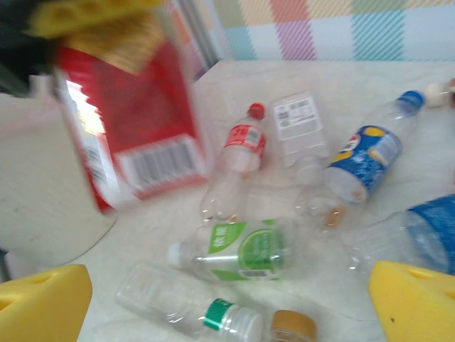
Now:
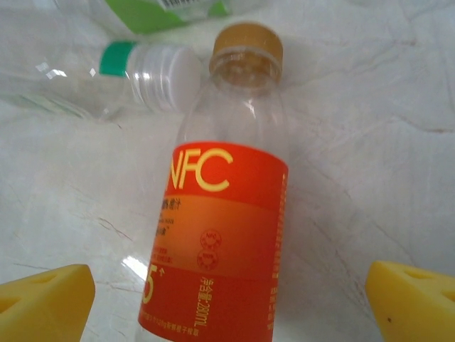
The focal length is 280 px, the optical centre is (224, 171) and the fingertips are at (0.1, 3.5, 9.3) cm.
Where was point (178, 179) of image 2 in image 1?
out of view
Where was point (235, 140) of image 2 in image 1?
out of view
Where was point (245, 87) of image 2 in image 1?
out of view
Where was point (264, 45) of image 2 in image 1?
[304, 330]
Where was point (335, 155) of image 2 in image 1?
out of view
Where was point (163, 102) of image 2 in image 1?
out of view
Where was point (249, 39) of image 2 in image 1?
[295, 326]
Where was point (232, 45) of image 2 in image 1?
[284, 329]
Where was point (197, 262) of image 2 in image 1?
out of view
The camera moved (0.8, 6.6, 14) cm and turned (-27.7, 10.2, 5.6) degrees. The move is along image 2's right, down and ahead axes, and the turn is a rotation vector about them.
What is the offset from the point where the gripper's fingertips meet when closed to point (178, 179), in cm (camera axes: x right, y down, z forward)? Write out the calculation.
In image 1: out of view, so can't triangulate
Estimated depth ≈ 11.7 cm
Right of the camera = (x - centre x) * depth / focal length = (178 - 224) * 11.7 / 280 = -1.9 cm
Down from the camera = (y - centre y) * depth / focal length = (179 - 171) * 11.7 / 280 = 0.3 cm
From the fingertips = (right, down, depth) - fingertips = (-1.9, 0.3, 11.7) - (0.1, 3.5, 9.3) = (-2.0, -3.2, 2.4) cm
Between the fingers? no
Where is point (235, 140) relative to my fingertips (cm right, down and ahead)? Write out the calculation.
In image 1: out of view, so can't triangulate
Estimated depth ≈ 11.7 cm
Right of the camera = (x - centre x) * depth / focal length = (235 - 224) * 11.7 / 280 = 0.5 cm
Down from the camera = (y - centre y) * depth / focal length = (140 - 171) * 11.7 / 280 = -1.3 cm
From the fingertips = (right, down, depth) - fingertips = (0.5, -1.3, 11.7) - (0.1, 3.5, 9.3) = (0.4, -4.8, 2.4) cm
Between the fingers? no
